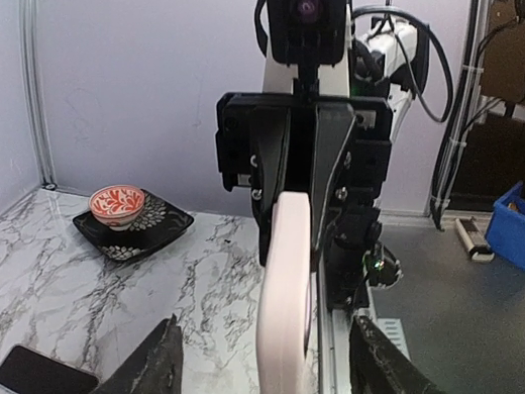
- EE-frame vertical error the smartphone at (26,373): 11.5 in down
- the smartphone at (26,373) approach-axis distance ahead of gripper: 3.9 in
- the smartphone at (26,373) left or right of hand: left
